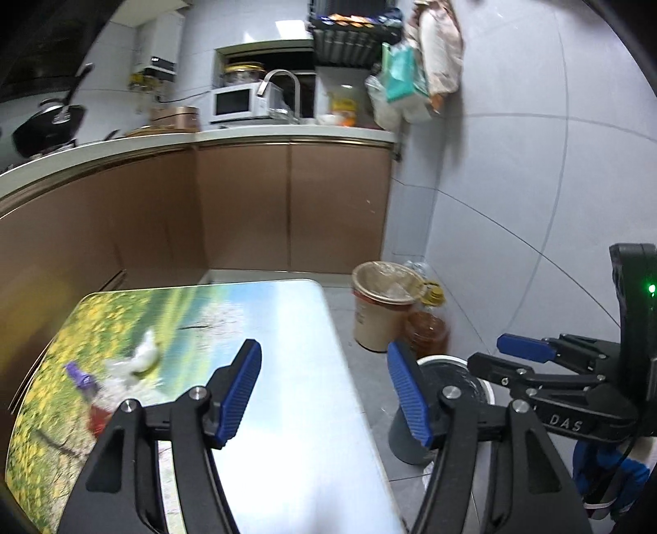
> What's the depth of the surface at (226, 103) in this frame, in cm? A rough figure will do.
127 cm, roughly.
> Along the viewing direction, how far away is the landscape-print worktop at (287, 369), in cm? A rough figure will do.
Roughly 32 cm from the viewpoint.
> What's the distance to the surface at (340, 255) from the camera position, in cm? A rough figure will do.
Close to 125 cm.
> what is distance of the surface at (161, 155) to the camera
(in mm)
It's 711 mm away.
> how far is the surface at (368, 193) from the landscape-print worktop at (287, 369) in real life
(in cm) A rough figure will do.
roughly 95 cm
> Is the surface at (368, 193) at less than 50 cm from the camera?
nope
